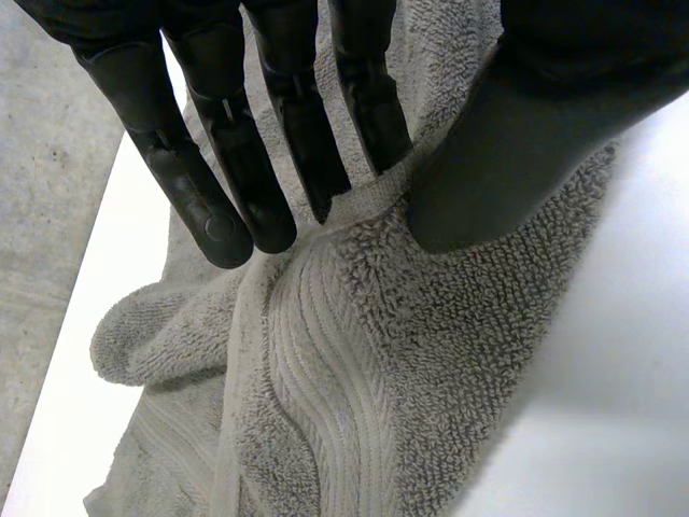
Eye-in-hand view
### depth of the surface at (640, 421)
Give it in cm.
~15.0 centimetres

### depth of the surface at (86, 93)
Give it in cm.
~67.5 centimetres

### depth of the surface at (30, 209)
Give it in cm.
~58.8 centimetres

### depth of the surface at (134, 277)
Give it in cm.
~46.6 centimetres

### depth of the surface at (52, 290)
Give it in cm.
~58.8 centimetres

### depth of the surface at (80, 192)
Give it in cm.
~64.0 centimetres

